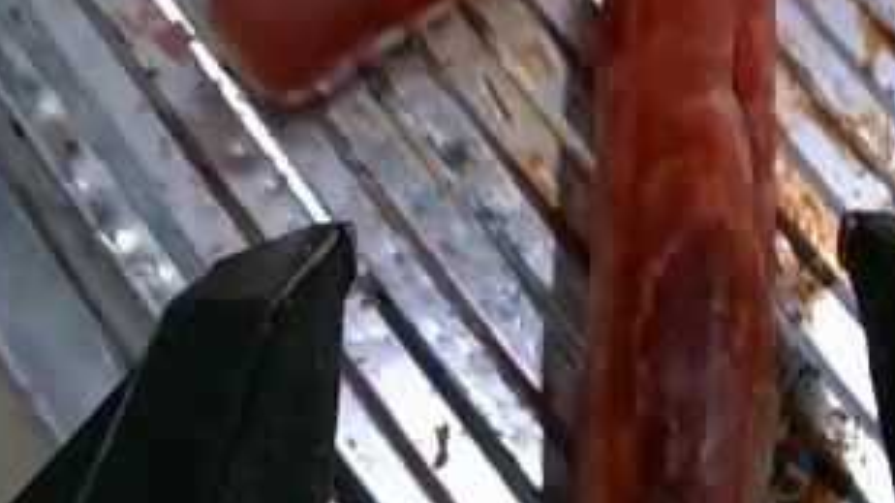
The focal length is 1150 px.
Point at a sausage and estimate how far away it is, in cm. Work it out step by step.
Location: (666, 391)
Opposite edges: (586, 360), (780, 377)
Size in the image = √((780 - 586)² + (377 - 360)²) = 195 px
True size ≈ 1.7 cm
Depth = focal length · true size / size in the image = 1150 · 1.7 / 195 = 10.0 cm
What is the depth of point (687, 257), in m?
0.102
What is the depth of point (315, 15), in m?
0.113
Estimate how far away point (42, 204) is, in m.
0.112
